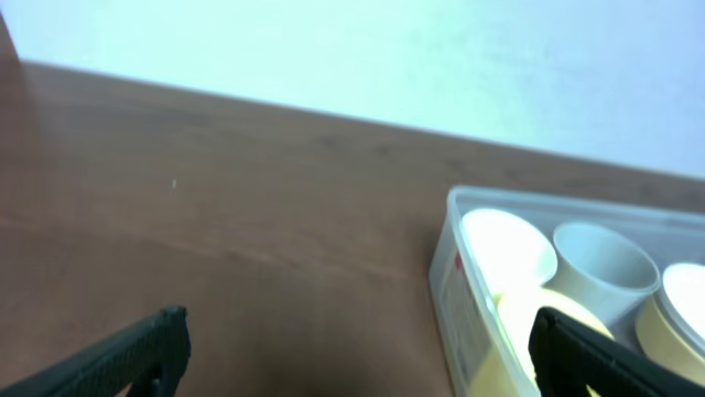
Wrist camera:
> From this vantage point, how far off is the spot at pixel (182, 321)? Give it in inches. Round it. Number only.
4
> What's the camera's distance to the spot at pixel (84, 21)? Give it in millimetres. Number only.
552
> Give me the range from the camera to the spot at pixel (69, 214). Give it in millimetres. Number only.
343
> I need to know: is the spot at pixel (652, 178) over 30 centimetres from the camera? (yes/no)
Yes
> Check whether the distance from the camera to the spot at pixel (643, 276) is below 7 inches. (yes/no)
No
